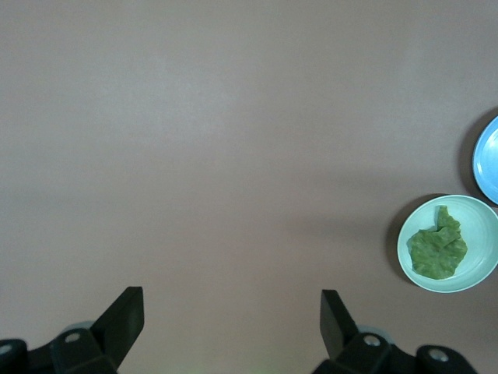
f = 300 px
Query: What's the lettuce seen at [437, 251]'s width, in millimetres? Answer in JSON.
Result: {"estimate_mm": 123}
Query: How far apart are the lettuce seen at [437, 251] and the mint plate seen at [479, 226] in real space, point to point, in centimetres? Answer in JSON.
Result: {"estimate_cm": 9.2}
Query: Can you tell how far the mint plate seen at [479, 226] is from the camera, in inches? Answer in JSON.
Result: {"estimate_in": 22.9}
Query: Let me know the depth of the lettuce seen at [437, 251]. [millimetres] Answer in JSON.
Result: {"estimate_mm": 592}
